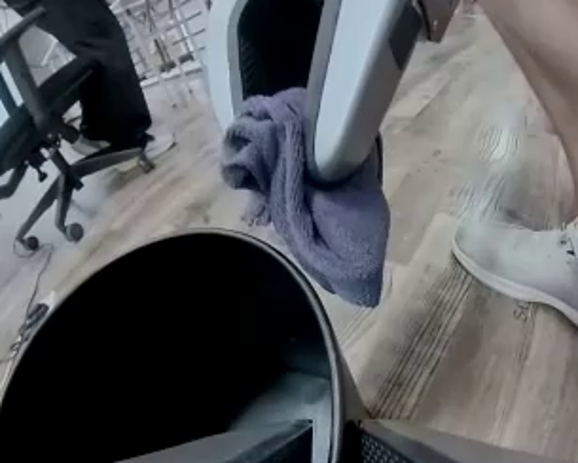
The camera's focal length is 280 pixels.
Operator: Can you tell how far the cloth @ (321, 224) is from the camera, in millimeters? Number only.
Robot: 111
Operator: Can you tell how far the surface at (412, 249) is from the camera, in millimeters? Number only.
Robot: 424
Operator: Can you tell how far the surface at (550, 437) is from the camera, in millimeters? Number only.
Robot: 174
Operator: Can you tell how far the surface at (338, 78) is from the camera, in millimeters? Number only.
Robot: 98
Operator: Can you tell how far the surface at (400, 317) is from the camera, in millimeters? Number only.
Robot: 348
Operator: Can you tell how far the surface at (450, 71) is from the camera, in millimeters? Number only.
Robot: 974
